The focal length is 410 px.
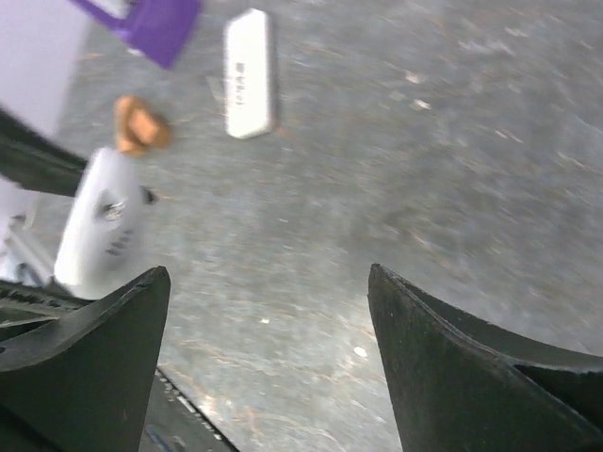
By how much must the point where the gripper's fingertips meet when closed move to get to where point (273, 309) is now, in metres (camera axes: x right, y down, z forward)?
(-0.014, 0.061, 0.234)

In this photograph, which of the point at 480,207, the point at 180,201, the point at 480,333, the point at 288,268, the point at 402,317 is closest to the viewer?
the point at 480,333

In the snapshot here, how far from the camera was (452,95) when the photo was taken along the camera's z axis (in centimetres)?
31.8

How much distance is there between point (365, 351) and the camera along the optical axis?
13.02 inches

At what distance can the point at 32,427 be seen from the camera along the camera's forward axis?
0.062 m

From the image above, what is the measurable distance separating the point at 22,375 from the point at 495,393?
0.075 meters

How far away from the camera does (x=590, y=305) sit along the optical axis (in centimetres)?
26.0

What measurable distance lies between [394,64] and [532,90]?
10.8cm

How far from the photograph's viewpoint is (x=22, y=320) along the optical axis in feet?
0.523

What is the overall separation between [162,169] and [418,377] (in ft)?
1.494

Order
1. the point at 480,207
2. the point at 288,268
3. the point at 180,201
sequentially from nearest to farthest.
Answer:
the point at 480,207 < the point at 288,268 < the point at 180,201

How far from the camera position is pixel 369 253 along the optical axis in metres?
0.339

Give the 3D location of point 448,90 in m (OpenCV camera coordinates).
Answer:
(0.112, -0.104, 0.320)

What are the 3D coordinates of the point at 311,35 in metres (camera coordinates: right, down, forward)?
(0.009, -0.186, 0.397)

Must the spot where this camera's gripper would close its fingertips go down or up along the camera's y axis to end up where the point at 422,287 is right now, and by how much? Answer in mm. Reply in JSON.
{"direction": "down", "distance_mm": 29}

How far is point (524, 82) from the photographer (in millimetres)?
293

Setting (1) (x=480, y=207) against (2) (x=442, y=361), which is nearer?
(2) (x=442, y=361)

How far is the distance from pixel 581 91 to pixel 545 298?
0.136 m

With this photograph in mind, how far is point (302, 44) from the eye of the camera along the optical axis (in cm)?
40.0

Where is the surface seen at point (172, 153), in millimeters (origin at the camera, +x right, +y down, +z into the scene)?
(-158, -90, 489)

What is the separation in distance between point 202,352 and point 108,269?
12.79 inches

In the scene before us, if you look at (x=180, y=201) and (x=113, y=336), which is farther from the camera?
(x=180, y=201)

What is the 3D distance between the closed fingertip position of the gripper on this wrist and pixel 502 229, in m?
0.207

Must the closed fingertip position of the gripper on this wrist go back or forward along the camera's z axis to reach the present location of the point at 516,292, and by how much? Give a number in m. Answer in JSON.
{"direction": "forward", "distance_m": 0.132}

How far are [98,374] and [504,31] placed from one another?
33.8 centimetres

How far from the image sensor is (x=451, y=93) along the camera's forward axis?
31.9 centimetres
